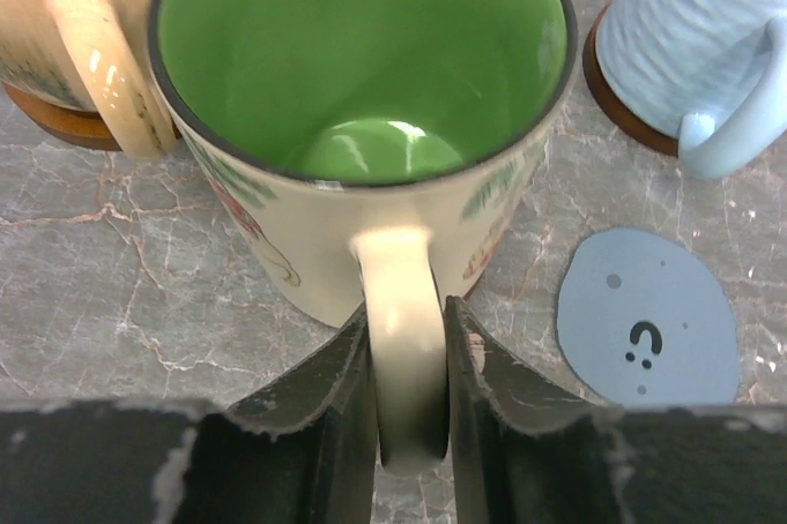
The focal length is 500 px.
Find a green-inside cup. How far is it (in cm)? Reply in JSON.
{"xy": [362, 76], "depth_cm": 19.8}
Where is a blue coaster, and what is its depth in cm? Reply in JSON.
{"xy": [647, 336], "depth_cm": 21.4}
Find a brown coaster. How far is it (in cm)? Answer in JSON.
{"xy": [624, 119], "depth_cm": 24.9}
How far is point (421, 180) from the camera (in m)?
0.103
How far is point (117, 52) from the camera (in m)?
0.147
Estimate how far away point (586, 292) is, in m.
0.219
